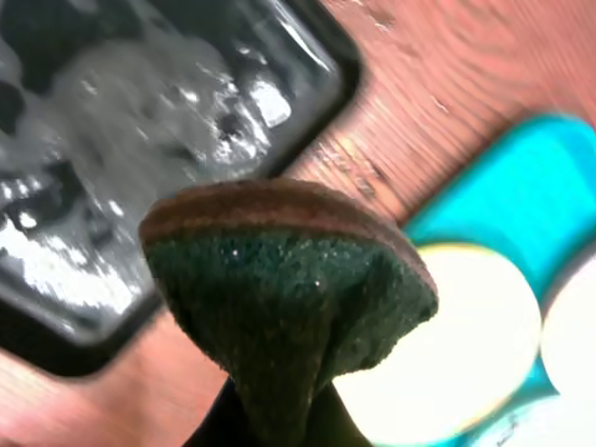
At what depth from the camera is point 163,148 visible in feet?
0.800

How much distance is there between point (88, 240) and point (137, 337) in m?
0.074

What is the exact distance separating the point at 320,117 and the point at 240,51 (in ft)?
0.209

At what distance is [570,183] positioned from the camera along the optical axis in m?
0.319

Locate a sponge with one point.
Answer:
(288, 286)

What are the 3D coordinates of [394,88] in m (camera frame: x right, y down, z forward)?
(0.062, -0.088, 0.267)

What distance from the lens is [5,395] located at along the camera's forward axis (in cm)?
28.8

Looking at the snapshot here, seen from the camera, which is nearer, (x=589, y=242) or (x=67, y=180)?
(x=67, y=180)

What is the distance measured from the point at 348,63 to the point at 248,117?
69 millimetres

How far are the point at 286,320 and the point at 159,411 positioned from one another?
0.308 meters

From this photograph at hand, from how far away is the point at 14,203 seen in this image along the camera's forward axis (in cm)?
23.6

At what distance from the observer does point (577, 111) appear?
0.302 m

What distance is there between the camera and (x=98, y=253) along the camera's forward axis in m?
0.259

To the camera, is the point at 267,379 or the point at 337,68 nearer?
the point at 267,379

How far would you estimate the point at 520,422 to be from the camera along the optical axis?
411 mm

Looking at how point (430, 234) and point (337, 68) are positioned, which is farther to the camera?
point (430, 234)

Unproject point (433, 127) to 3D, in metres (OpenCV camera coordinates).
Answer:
(0.093, -0.066, 0.283)

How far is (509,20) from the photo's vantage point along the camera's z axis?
0.267 metres
